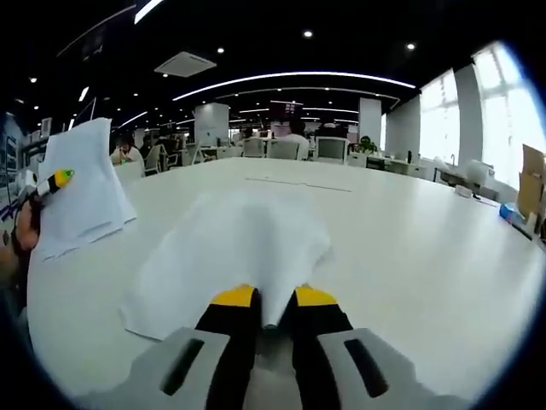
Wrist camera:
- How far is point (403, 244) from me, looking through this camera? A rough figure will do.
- 0.18 m
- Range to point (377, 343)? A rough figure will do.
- 0.05 m
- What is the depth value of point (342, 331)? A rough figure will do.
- 0.06 m
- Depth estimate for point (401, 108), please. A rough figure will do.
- 3.90 m
